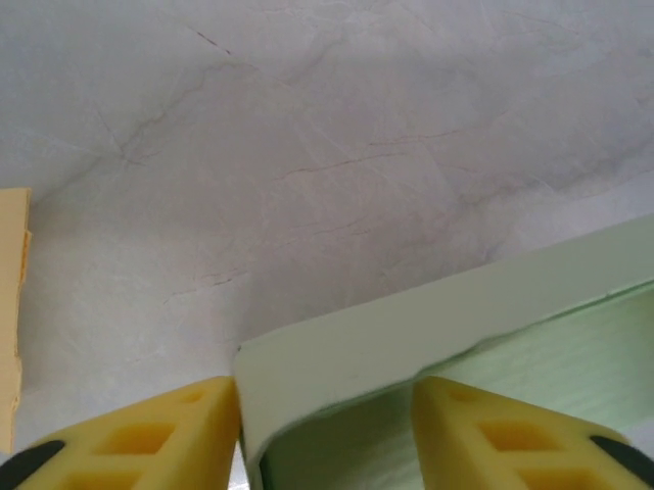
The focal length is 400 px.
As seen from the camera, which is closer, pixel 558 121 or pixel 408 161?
pixel 408 161

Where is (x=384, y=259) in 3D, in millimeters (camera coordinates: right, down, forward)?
(33, 7, 209)

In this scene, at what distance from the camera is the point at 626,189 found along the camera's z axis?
0.828ft

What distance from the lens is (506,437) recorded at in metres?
0.071

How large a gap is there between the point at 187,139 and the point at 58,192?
0.194 feet

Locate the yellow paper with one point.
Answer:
[8, 296]

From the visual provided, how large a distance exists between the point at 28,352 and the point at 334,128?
0.561 feet

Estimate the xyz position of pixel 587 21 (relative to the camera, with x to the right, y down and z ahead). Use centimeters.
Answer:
(16.6, -14.0, 24.8)

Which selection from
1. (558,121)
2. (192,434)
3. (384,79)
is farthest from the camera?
(558,121)

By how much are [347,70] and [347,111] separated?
0.022 meters

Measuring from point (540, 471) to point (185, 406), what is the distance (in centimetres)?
6.0

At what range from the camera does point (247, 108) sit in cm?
19.3

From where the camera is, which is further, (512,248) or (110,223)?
(512,248)

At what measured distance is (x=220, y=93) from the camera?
190mm

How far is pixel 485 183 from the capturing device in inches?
8.88

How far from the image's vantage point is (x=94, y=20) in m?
0.177

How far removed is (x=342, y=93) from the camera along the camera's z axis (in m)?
0.206

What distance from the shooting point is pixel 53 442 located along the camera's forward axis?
0.207ft
